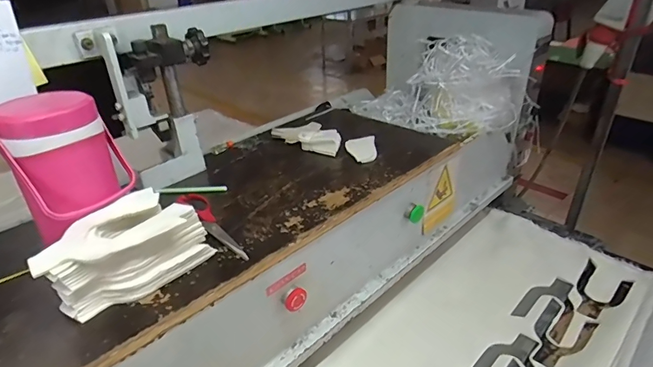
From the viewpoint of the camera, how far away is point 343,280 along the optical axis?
0.770 m

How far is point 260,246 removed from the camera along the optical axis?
24.61 inches

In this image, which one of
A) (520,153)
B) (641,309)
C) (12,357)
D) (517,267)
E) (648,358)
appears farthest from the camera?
(520,153)

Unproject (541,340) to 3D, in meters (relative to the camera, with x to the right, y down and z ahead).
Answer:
(0.422, 0.308, 0.812)

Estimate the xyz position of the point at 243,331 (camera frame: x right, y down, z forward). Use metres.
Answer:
(-0.142, 0.255, 0.711)

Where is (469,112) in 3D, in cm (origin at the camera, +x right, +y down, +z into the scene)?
(35.7, -17.8, 103.4)

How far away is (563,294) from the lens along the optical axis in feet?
2.935

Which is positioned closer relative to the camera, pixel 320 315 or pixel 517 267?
pixel 320 315

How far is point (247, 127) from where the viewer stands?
2250mm

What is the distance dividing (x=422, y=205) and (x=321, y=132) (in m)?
0.279

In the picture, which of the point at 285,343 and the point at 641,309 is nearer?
the point at 285,343

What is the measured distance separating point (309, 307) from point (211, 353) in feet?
0.584

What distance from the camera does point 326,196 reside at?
2.434 ft

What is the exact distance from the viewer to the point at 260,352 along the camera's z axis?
709 millimetres

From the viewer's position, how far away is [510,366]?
30.45 inches

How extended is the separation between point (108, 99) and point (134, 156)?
204 mm

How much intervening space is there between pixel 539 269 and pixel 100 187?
91.4 cm

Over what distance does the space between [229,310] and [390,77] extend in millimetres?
1041

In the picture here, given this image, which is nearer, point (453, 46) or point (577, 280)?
point (577, 280)

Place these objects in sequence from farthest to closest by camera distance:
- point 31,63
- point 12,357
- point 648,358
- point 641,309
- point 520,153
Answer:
point 520,153 → point 641,309 → point 648,358 → point 31,63 → point 12,357

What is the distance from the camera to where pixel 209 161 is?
0.917m

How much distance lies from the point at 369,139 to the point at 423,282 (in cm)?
35.3

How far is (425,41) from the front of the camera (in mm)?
1188
